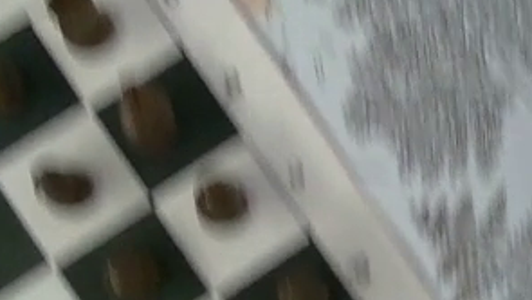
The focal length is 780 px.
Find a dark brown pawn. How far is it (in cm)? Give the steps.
Location: (150, 131)
Endpoints: (147, 85), (147, 154)
Span in pixels = 154 - 85 = 69 px
True span: about 2.2 cm
Distance from the camera = focal length * true span / span in pixels = 780 * 2.2 / 69 = 24.9 cm
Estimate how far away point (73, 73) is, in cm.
25.4
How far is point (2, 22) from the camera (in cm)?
25.3
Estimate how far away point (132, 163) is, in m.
0.252
